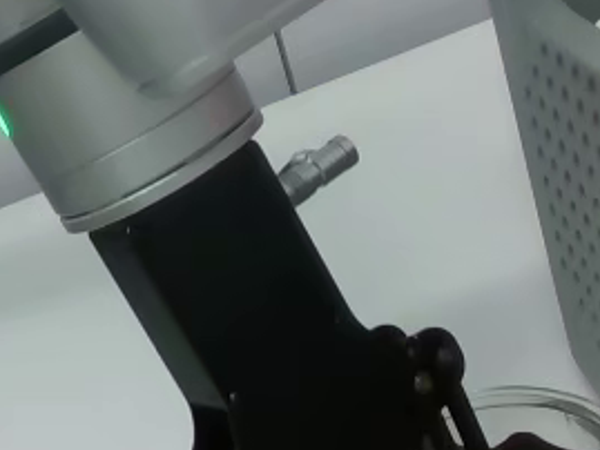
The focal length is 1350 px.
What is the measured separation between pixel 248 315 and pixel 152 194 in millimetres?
38

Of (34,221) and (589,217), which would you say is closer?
(589,217)

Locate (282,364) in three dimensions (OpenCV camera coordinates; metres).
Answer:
(-0.004, 0.032, 0.310)

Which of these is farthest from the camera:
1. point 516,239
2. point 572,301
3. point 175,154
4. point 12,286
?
point 12,286

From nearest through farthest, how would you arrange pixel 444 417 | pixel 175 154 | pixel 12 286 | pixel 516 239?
pixel 175 154 < pixel 444 417 < pixel 516 239 < pixel 12 286

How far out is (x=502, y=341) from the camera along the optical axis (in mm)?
507

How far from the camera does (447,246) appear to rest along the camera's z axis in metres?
0.58

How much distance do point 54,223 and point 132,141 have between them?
1.426 feet

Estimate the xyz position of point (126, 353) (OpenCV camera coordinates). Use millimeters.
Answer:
(-74, 55, 574)

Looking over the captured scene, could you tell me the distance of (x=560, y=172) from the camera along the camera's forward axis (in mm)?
400

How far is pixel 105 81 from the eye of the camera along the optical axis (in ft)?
0.92

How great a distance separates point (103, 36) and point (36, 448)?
29.4 centimetres

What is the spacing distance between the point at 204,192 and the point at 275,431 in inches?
2.37

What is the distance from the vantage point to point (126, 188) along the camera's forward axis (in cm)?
28.7

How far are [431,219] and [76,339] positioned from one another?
0.17m

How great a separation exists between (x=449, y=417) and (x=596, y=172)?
0.08 meters

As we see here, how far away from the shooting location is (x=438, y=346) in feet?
1.13

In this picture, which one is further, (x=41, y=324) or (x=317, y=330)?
(x=41, y=324)

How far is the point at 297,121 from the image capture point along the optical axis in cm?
73.2

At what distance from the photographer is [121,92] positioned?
11.04 inches

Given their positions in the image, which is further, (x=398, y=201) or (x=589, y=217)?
(x=398, y=201)

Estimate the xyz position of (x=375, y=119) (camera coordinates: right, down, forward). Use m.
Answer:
(0.039, -0.055, 0.707)

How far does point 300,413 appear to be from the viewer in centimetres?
31.5
